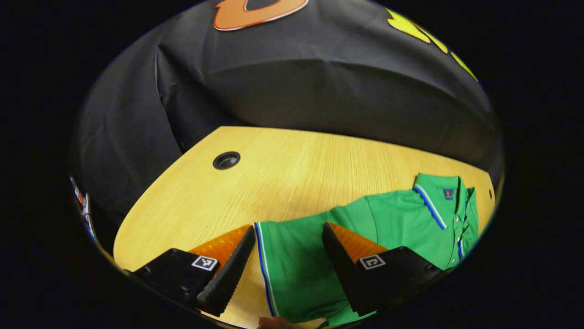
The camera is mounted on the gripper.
### From the camera, how far is the green shirt at column 401, row 219 (centimeters)? Tell me briefly.
I'd estimate 12.9 cm.

### From the camera, how far is the wooden table at column 283, row 173 (centimeters)? Tell me briefly.
I'd estimate 19.1 cm.

### From the camera, how far is the point at column 402, row 236 (centimeters)? Tell me briefly.
I'd estimate 11.3 cm.

### From the camera, how far is the point at column 381, row 257 (centimeters)? Tell me briefly.
I'd estimate 6.1 cm.

### From the camera, how far is the point at column 360, row 129 (centimeters)? Tell me briefly.
I'd estimate 26.2 cm.

